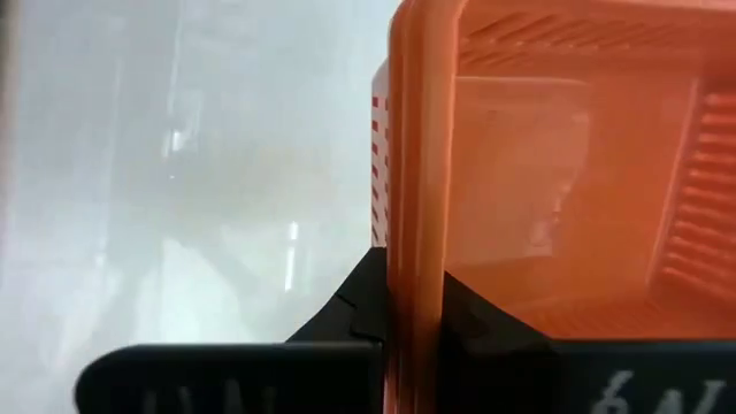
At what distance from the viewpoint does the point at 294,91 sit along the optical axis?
0.284m

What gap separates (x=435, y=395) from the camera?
0.070 metres

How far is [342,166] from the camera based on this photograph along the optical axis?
0.994 feet

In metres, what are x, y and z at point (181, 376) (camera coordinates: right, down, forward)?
(-0.017, 0.016, 0.035)

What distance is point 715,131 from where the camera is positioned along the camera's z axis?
19.8 centimetres

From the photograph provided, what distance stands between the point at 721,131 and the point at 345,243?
9.61 inches

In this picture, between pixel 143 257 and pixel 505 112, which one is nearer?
pixel 505 112

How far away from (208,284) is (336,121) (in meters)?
0.156

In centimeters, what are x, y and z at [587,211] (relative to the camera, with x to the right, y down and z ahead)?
(11.9, 0.2, 20.0)

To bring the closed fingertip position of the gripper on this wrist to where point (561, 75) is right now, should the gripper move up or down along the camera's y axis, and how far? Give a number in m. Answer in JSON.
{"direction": "up", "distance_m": 0.080}

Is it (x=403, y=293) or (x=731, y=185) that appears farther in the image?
(x=731, y=185)

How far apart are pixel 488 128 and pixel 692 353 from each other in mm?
149

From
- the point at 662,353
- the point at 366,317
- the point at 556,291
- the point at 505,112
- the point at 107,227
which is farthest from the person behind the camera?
the point at 107,227

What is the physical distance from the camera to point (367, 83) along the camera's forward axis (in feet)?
1.005

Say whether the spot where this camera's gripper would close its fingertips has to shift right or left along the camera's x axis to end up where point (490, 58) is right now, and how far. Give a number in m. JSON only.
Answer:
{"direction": "right", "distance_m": 0.042}

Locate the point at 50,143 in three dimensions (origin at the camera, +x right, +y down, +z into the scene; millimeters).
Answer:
(-192, -39, 225)

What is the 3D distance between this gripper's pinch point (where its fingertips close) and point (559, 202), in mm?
126

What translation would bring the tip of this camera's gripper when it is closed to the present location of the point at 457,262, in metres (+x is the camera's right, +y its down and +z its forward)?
(0.035, 0.009, 0.077)

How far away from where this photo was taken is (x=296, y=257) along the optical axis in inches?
11.53

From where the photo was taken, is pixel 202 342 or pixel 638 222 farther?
pixel 202 342

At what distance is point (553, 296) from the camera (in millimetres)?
205

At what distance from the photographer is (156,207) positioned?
251 mm

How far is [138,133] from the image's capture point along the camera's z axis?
0.244 metres

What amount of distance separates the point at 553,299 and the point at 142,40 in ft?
0.977

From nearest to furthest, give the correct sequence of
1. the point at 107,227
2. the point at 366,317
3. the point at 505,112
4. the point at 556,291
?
1. the point at 366,317
2. the point at 505,112
3. the point at 556,291
4. the point at 107,227

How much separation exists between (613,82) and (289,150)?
20.8 centimetres

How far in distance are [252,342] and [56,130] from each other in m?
0.191
